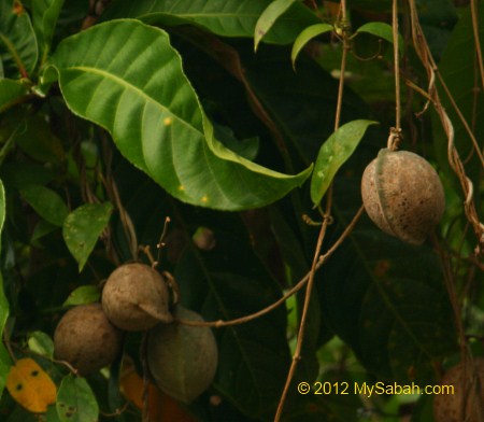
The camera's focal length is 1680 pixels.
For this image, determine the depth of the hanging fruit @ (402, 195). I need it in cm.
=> 111.1 centimeters
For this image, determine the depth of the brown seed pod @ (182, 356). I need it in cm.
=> 127.4 centimeters
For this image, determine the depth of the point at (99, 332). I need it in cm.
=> 127.5 centimeters
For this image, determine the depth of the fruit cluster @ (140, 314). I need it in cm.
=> 124.7 centimeters
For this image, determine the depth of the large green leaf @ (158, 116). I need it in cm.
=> 123.8 centimeters
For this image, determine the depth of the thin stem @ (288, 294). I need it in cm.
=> 122.7 centimeters
